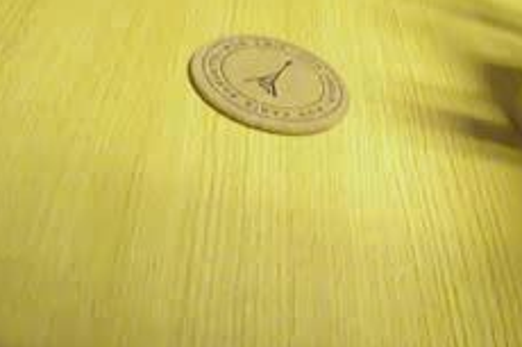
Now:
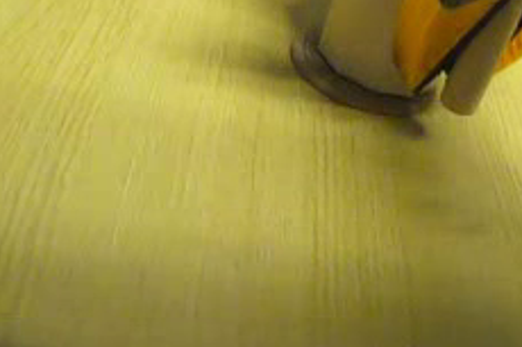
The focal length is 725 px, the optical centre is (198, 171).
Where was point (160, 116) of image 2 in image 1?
[34, 141]
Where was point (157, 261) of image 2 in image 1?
[8, 302]
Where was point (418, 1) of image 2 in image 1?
moved
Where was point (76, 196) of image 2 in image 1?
out of view
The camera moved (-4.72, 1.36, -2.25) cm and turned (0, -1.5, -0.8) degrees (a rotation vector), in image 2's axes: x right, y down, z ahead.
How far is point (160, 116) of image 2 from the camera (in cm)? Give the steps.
Same point in image 1: (34, 141)
Lens distortion: too large to triangulate
Depth ≈ 34.6 cm
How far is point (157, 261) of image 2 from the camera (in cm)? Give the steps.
Same point in image 1: (8, 302)
Lens distortion: too large to triangulate
Depth ≈ 27.8 cm
